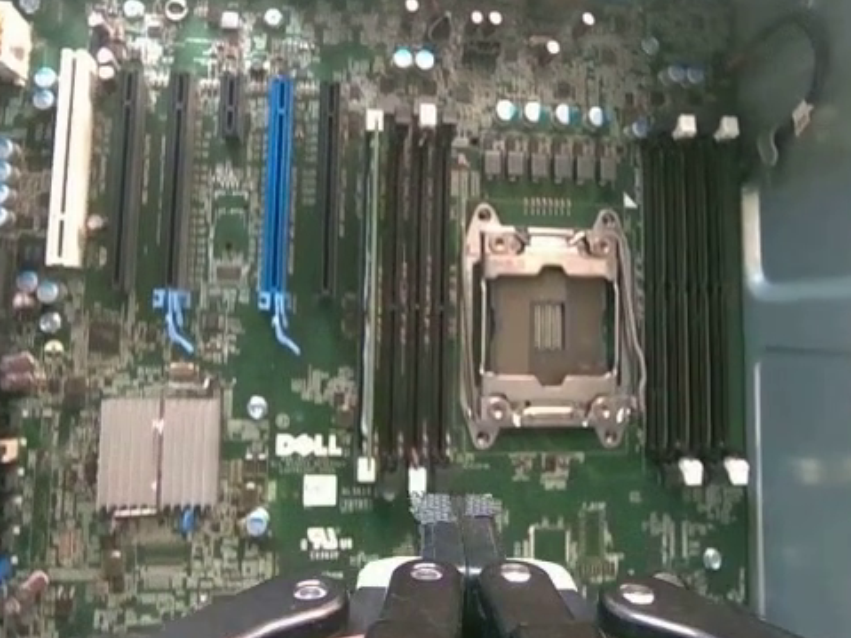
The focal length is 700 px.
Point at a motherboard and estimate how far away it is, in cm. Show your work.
Location: (324, 239)
Endpoints: (15, 321), (644, 299)
Size in the image = √((644 − 15)² + (321 − 299)²) = 629 px
Actual size ≈ 26.1 cm
Distance = focal length × actual size / size in the image = 700 × 26.1 / 629 = 29.0 cm
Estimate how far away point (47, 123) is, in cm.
28.1
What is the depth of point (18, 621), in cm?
26.4
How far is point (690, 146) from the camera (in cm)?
31.1
